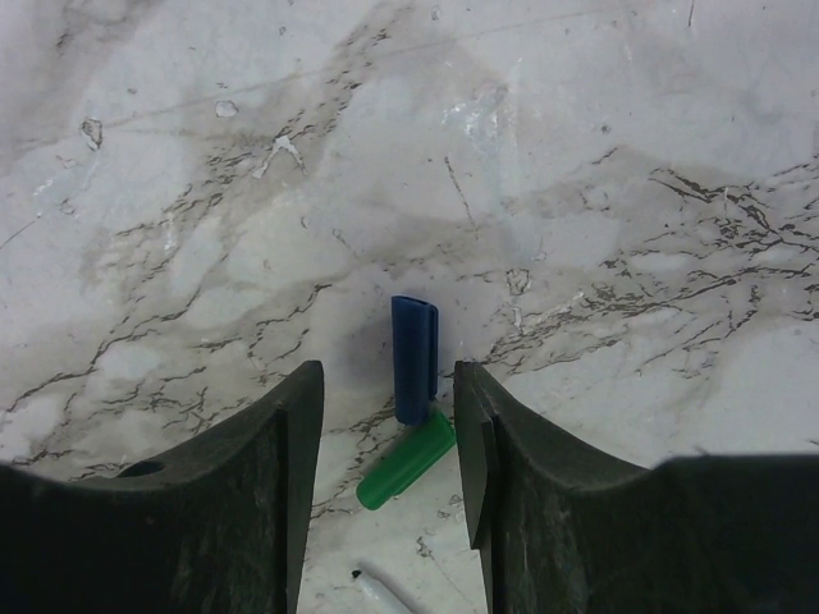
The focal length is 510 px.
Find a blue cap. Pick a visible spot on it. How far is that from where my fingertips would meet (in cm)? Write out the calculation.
Where the fingertips would meet: at (388, 371), depth ≈ 14.9 cm
Blue cap: at (413, 316), depth ≈ 15.6 cm
Forward = object depth − fingertip depth = 15.6 − 14.9 = 0.7 cm
Right of the fingertips ≈ 0.7 cm
Down from the fingertips ≈ -1.6 cm
Distance = √(forward² + right² + down²) = √(0.7² + 0.7² + (-1.6)²) = 1.9 cm
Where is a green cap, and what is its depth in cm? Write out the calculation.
Location: (430, 440)
Edges: (393, 449), (419, 477)
Apparent size = √((419 − 393)² + (477 − 449)²) = 38 px
Actual size ≈ 1.3 cm
Depth = focal length × actual size ÷ apparent size = 510 × 1.3 ÷ 38 = 17.4 cm
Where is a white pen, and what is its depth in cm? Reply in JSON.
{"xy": [371, 585], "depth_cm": 19.0}
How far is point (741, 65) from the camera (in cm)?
14.2
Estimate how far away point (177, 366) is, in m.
0.169
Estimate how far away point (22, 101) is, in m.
0.147
